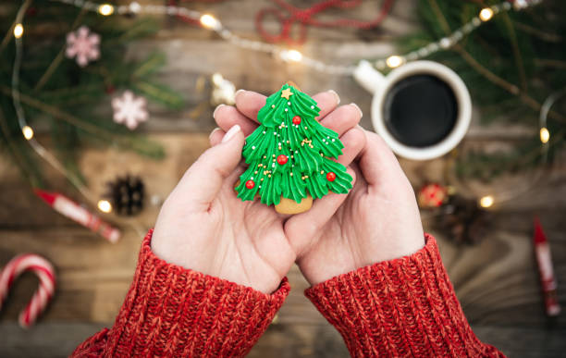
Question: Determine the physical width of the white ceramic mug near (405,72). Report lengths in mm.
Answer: 83 mm.

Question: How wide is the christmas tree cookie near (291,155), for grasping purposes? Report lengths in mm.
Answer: 94 mm.

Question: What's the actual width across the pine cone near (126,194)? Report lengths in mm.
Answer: 38 mm.

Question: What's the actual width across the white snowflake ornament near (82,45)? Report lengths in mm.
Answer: 35 mm.

